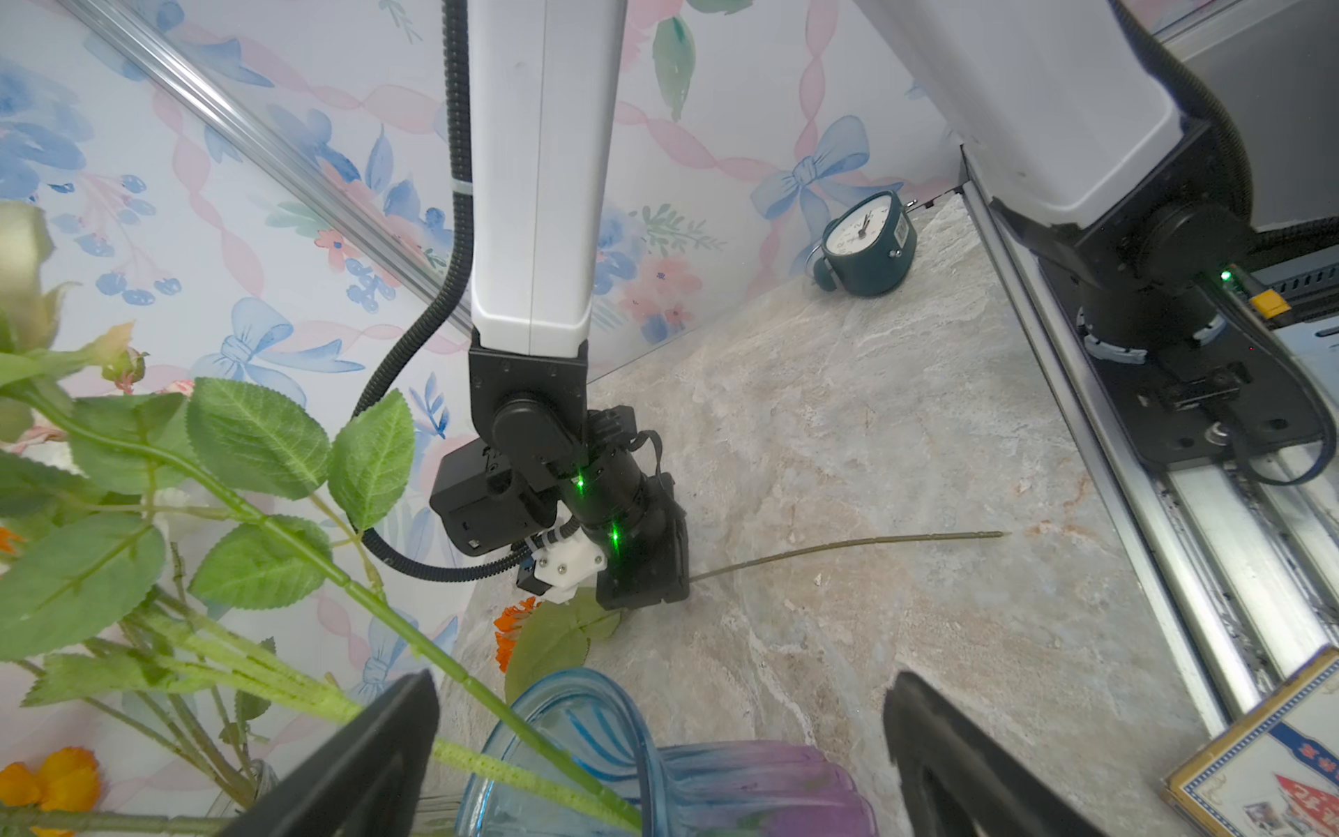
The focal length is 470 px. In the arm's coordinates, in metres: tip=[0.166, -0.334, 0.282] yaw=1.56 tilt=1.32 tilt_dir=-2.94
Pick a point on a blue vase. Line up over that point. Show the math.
Blue vase: pixel (552, 716)
Going straight down, the gripper lands at: (981, 832)
Gap right in the image ~ -0.105 m
Gap up in the image ~ 0.025 m
Image right, in the arm's axes = (cos(yaw), sin(yaw)) = (cos(1.56), sin(1.56)) = (0.011, 1.000)
Image up, in the arm's axes = (-sin(yaw), cos(yaw)) = (-1.000, 0.011)
Move = gap right * image right + gap up * image up = -0.105 * (0.011, 1.000) + 0.025 * (-1.000, 0.011) = (-0.026, -0.105) m
Goal = tip + move = (0.166, -0.334) + (-0.026, -0.105) = (0.140, -0.439) m
Length of the move = sqrt((-0.026)**2 + (-0.105)**2) = 0.108 m
Lined up already (within 0.02 m)? 0.108 >= 0.02, so no
